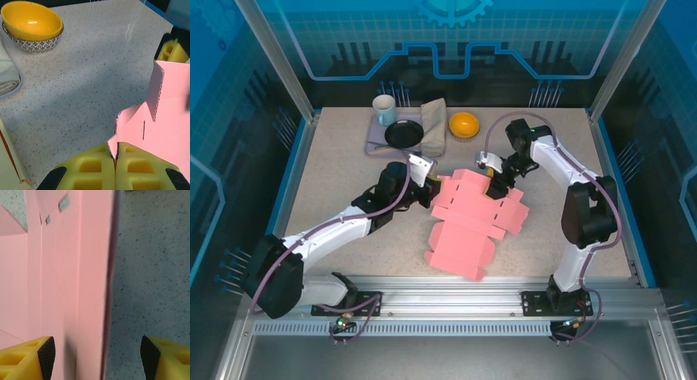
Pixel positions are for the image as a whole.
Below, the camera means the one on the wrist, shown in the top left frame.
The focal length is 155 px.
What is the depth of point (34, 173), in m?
0.224
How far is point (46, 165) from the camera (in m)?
0.234
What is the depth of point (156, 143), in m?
0.168
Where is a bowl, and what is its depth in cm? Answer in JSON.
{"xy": [32, 23], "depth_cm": 34.4}
